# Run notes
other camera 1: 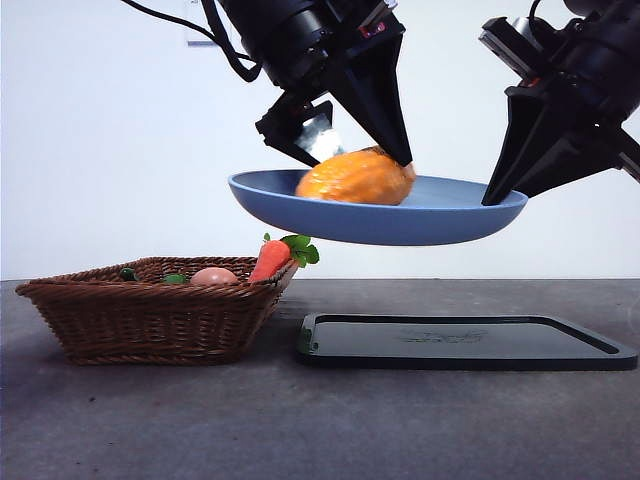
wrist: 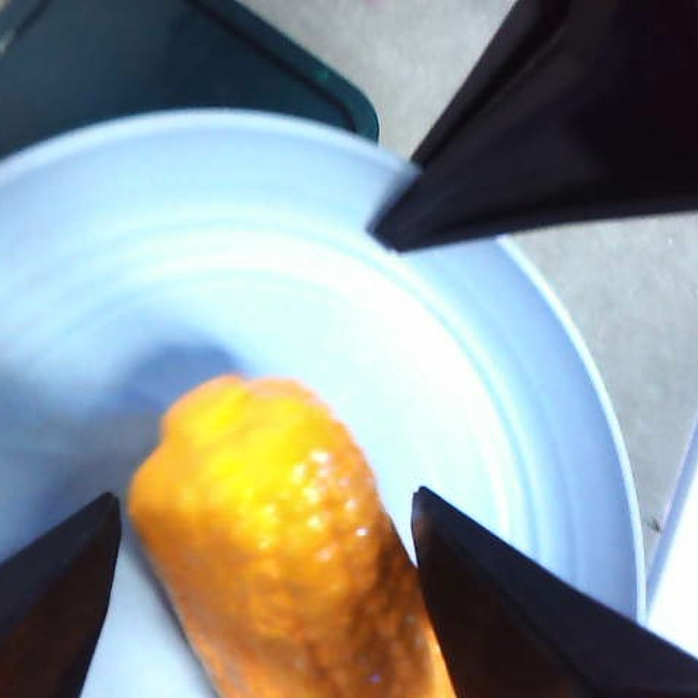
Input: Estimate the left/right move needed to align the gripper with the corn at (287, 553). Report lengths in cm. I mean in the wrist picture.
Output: 0.2 to the right
